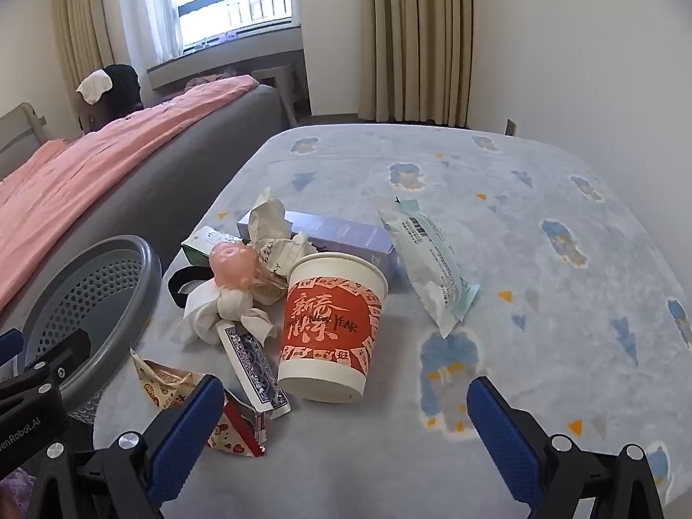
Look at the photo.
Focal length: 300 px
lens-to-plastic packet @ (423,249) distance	21.4cm
